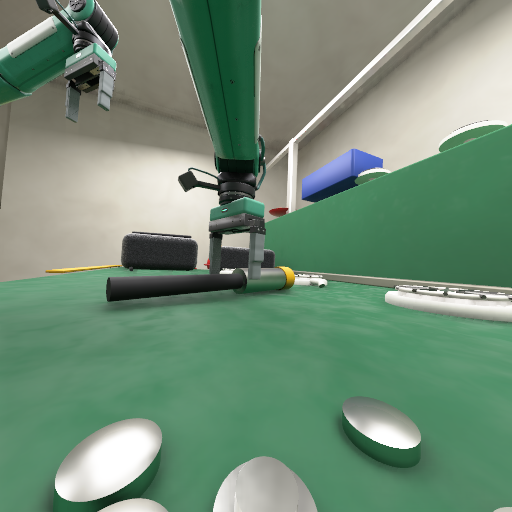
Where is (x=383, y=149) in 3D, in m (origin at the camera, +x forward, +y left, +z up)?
(1.765, -1.133, 0.947)

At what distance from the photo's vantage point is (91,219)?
2107mm

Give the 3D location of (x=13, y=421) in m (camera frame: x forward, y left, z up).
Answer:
(0.074, 0.091, -0.062)

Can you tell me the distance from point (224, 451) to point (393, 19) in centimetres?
236.5

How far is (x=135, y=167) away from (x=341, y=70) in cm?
228.8

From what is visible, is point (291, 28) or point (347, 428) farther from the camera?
point (291, 28)

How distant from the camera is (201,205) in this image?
8.410 feet

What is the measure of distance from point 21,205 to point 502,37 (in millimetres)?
3817

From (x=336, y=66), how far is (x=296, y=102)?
1.568 feet

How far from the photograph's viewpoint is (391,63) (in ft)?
5.497

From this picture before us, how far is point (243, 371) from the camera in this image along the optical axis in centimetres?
11.6

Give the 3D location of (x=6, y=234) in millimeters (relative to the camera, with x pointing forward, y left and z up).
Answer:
(1851, 2327, 201)

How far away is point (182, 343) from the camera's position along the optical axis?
152 mm

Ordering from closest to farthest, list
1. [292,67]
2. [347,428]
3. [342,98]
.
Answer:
[347,428]
[342,98]
[292,67]

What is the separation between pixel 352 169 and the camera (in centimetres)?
111.0

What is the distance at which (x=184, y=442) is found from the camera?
0.069 metres

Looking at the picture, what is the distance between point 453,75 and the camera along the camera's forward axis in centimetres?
134.1

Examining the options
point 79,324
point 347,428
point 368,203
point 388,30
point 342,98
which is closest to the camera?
point 347,428

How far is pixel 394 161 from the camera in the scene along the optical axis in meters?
1.669

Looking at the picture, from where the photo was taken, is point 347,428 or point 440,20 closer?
point 347,428

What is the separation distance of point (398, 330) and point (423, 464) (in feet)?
0.575

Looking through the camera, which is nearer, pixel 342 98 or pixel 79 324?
pixel 79 324

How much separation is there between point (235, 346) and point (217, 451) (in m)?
0.085
